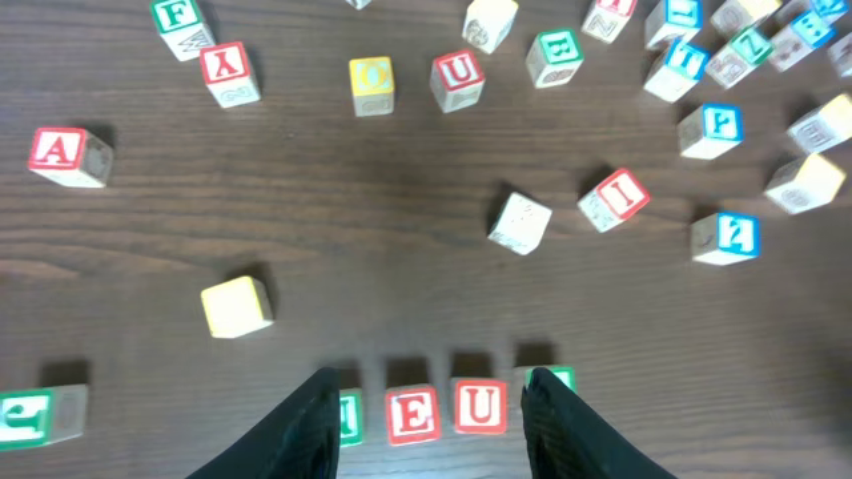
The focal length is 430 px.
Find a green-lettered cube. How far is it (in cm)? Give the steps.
Location: (554, 57)
Opposite edges: (527, 66), (581, 48)
Span in pixels = √((581 - 527)² + (66 - 48)²) = 57 px
Real span ≈ 4.2 cm
Depth = focal length · real span / span in pixels = 430 · 4.2 / 57 = 31.7 cm
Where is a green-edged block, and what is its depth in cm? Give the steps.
Location: (350, 397)
Opposite edges: (351, 390), (351, 445)
Span in pixels = 445 - 390 = 55 px
Real span ≈ 3.0 cm
Depth = focal length · real span / span in pixels = 430 · 3.0 / 55 = 23.5 cm
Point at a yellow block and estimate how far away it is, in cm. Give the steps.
Location: (370, 72)
Opposite edges: (350, 78), (391, 74)
Span in pixels = √((391 - 350)² + (78 - 74)²) = 41 px
Real span ≈ 2.9 cm
Depth = focal length · real span / span in pixels = 430 · 2.9 / 41 = 30.4 cm
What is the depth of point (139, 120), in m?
0.317
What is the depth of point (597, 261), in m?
0.322
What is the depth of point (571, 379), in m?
0.270
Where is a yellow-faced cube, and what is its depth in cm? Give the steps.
Location: (234, 301)
Opposite edges: (227, 281), (245, 333)
Span in pixels = √((245 - 227)² + (333 - 281)²) = 55 px
Real span ≈ 3.4 cm
Depth = focal length · real span / span in pixels = 430 · 3.4 / 55 = 26.6 cm
